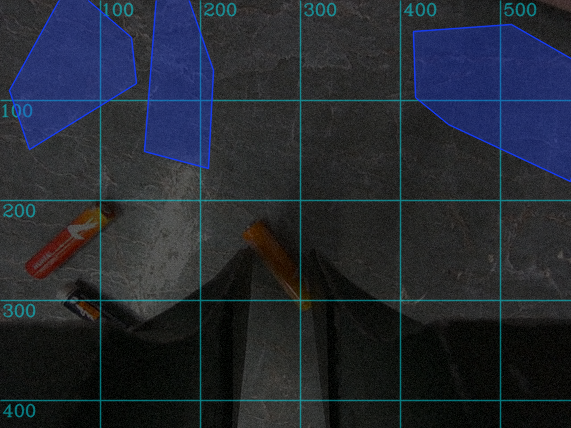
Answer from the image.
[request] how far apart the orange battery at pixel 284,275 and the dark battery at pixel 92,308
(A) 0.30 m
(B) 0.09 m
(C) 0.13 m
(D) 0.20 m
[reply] (B) 0.09 m
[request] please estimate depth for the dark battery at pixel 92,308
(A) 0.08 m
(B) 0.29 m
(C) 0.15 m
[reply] (C) 0.15 m
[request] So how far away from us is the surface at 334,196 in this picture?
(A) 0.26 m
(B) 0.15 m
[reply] (B) 0.15 m
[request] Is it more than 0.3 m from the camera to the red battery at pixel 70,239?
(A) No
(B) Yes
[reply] (A) No
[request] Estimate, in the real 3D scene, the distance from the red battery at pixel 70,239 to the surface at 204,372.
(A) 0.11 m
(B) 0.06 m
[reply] (A) 0.11 m
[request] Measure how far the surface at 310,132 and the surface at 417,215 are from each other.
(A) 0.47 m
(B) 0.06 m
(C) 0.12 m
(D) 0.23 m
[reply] (B) 0.06 m
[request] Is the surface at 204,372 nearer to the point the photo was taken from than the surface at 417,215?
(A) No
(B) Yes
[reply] (B) Yes
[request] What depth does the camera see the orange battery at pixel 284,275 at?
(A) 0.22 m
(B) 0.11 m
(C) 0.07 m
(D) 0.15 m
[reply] (D) 0.15 m
